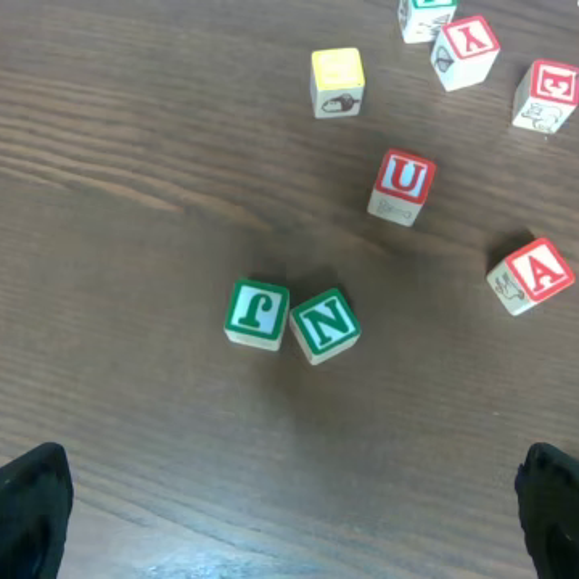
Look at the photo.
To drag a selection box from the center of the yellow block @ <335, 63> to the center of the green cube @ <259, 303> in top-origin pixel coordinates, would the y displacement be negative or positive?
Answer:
positive
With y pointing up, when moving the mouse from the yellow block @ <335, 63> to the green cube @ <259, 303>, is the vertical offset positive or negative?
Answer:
negative
